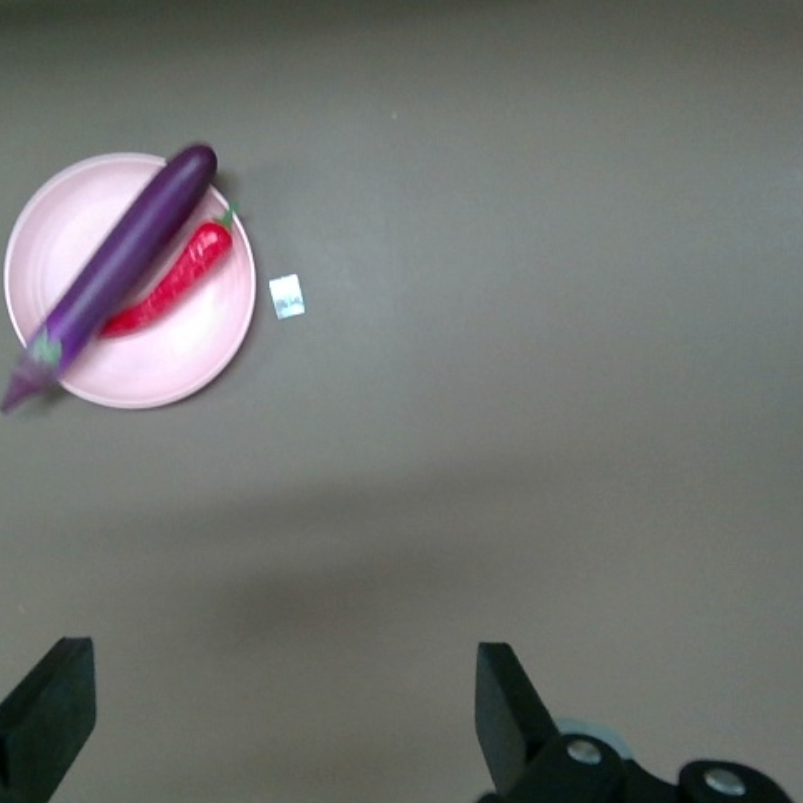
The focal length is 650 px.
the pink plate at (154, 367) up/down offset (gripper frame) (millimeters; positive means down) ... -64
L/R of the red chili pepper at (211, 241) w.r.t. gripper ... left
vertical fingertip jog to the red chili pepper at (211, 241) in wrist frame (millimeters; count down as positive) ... -162
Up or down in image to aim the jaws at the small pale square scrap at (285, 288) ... up
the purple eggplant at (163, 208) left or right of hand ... left
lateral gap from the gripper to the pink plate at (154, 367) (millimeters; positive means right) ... -135
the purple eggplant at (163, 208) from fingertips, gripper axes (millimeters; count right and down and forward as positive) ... [-115, -183, 336]
